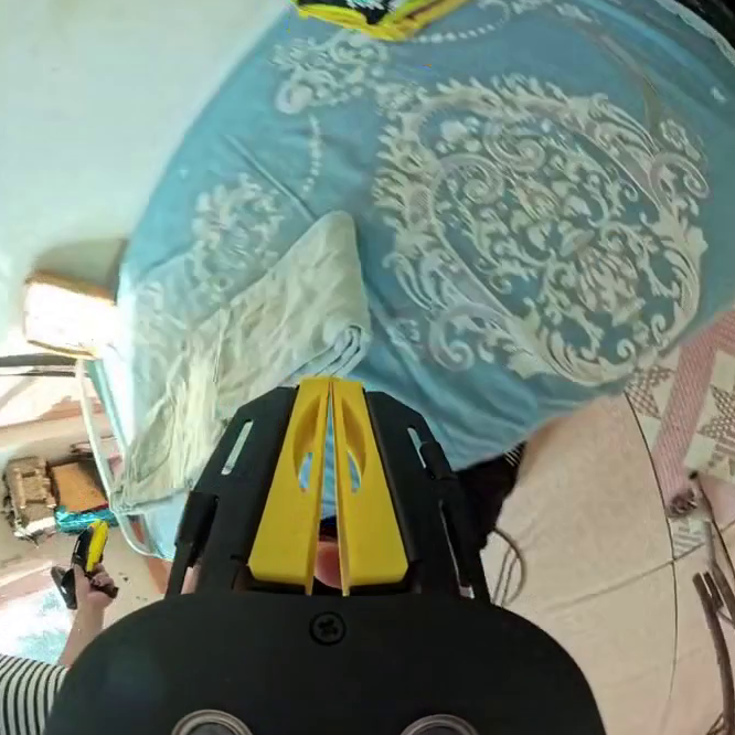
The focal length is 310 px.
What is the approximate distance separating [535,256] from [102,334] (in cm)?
166.8

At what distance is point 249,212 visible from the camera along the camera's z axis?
645mm

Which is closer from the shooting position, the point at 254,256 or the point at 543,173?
the point at 543,173

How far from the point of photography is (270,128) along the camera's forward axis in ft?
1.970

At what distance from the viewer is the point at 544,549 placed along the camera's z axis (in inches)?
37.88

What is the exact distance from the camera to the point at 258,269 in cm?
63.6

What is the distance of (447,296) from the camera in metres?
0.439

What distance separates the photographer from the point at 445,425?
0.440 meters

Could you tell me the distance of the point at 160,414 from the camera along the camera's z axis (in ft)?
2.870

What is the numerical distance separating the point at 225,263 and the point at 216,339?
0.195m

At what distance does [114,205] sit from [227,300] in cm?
77.4

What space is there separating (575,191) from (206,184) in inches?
34.56

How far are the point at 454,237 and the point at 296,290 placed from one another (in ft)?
0.934

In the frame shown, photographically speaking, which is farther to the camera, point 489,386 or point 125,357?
point 125,357

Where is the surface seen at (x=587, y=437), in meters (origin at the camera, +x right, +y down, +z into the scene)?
(0.774, 0.226, 0.912)

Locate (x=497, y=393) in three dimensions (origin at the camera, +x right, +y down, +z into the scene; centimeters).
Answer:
(17.9, 3.3, 40.6)

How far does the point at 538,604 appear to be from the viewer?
0.944 m

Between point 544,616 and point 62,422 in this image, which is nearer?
point 544,616

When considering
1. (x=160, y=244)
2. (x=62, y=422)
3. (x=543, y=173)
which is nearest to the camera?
(x=543, y=173)

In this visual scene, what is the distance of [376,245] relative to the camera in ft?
1.623

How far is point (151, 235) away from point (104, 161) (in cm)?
33.8

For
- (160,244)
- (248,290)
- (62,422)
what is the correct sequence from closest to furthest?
(248,290)
(160,244)
(62,422)

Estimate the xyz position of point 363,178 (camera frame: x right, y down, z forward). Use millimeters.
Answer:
(1, -338, 498)
